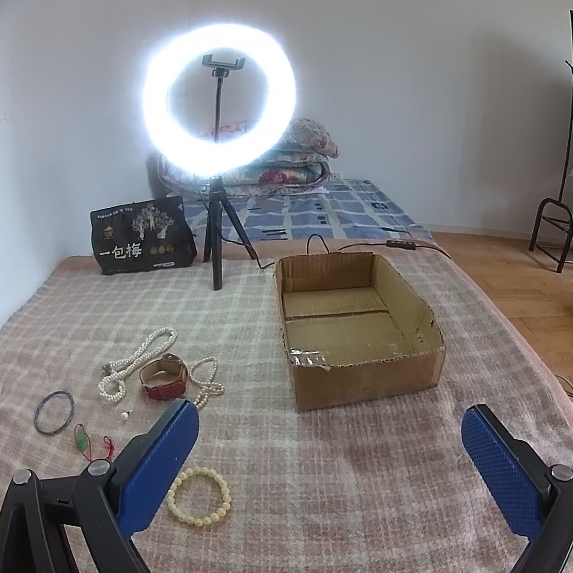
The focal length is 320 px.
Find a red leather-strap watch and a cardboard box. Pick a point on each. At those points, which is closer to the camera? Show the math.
Red leather-strap watch: at (171, 366), depth: about 34.8 cm
Cardboard box: at (360, 338), depth: about 41.9 cm
Compare the depths: 34.8 < 41.9
Closer: red leather-strap watch
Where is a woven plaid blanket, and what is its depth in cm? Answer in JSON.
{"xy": [364, 510], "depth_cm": 22.5}
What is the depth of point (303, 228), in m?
0.874
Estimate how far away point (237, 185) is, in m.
1.206
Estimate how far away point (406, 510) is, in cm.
22.3
